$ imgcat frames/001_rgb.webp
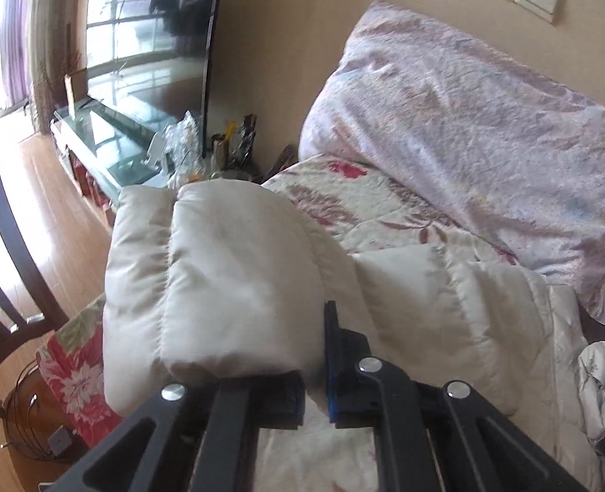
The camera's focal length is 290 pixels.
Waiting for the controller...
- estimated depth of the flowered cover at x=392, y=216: 38.7 cm
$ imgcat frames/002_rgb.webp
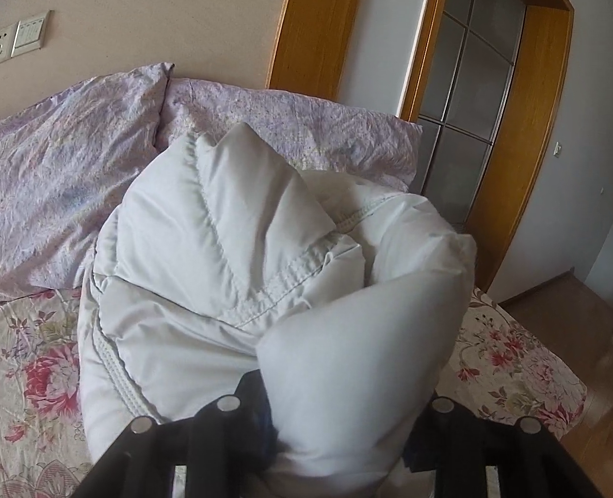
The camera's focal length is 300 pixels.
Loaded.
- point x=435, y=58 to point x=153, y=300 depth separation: 81.2 cm
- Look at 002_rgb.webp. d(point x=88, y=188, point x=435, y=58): 124.4 cm
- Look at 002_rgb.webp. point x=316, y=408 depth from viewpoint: 6.7 cm
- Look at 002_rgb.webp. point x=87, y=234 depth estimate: 36.1 cm
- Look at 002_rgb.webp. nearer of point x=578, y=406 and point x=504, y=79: point x=578, y=406
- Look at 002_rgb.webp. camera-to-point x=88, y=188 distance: 36.8 cm
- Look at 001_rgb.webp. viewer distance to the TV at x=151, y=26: 65.0 cm
